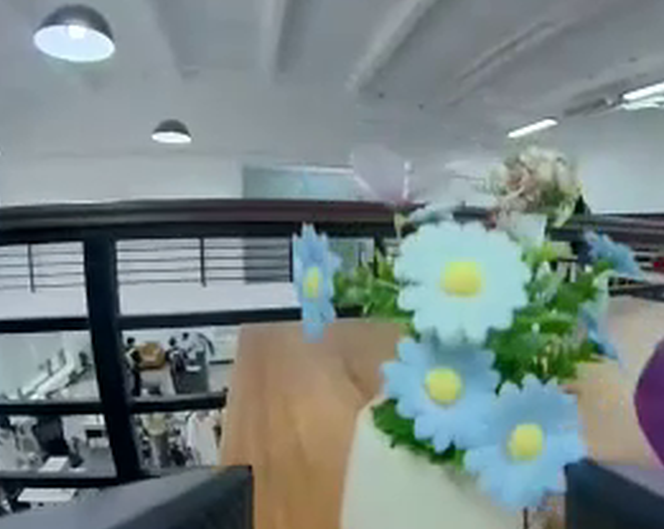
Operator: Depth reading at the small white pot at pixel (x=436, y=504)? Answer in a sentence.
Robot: The small white pot at pixel (x=436, y=504) appears at a camera distance of 139 millimetres.
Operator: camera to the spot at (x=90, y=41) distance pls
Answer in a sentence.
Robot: Relative to the camera, the spot at (x=90, y=41) sits at a depth of 2085 millimetres.
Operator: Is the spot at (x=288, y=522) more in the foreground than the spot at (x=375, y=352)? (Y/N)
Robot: Y
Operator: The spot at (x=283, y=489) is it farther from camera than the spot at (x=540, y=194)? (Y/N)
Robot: N
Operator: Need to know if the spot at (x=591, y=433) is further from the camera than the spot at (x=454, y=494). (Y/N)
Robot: Y
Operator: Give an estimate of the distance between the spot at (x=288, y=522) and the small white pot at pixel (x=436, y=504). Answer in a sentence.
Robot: The spot at (x=288, y=522) and the small white pot at pixel (x=436, y=504) are 112 millimetres apart.
